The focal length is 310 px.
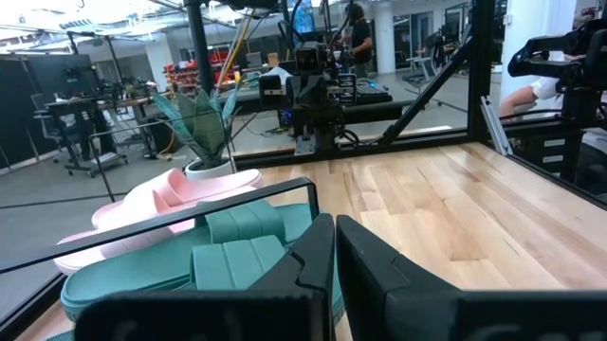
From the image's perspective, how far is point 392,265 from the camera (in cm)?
6.7

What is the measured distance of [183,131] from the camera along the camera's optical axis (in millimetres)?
568

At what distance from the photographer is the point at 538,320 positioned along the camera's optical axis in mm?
35

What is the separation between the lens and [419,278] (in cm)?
6.1

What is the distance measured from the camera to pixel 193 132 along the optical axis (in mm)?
568

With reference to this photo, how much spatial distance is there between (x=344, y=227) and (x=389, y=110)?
69.3 centimetres

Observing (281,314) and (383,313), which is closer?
(281,314)

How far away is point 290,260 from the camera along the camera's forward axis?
0.232ft

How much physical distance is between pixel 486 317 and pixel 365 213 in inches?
14.30

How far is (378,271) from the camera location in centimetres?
6.5

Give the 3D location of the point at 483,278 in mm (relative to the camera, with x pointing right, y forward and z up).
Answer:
(160, 276, -96)

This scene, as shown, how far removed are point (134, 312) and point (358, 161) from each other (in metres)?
0.511

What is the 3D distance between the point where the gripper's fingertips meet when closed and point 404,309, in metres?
0.061

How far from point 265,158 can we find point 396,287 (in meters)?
0.565

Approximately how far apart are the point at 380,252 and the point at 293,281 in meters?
0.025

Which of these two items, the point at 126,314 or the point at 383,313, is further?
the point at 383,313

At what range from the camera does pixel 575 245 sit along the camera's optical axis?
11.54 inches

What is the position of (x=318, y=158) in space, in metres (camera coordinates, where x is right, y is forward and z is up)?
(0.023, 0.596, 0.028)

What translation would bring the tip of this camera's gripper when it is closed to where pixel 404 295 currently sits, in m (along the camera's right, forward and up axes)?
(0.007, -0.056, -0.002)

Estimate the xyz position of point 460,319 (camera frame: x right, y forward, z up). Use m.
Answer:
(0.018, 0.036, -0.017)

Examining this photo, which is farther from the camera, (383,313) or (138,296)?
(383,313)

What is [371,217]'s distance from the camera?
384mm

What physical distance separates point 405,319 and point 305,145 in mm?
590
